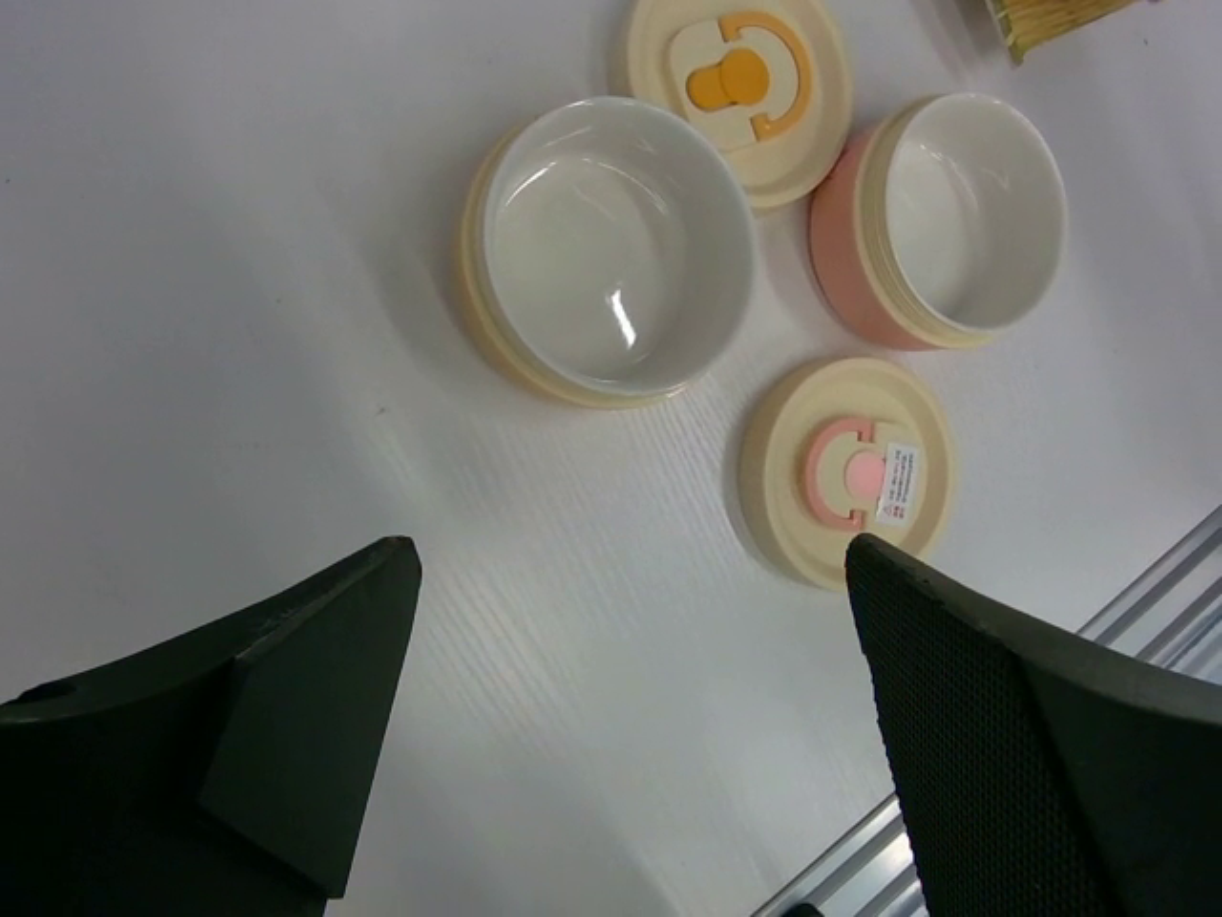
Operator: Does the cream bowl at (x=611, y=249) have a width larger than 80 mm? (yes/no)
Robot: Yes.
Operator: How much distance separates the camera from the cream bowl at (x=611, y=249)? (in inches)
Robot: Around 12.5 in.
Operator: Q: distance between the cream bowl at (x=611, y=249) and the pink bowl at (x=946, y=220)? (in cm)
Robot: Around 18.5 cm.
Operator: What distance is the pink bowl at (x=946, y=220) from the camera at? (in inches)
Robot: Around 15.0 in.
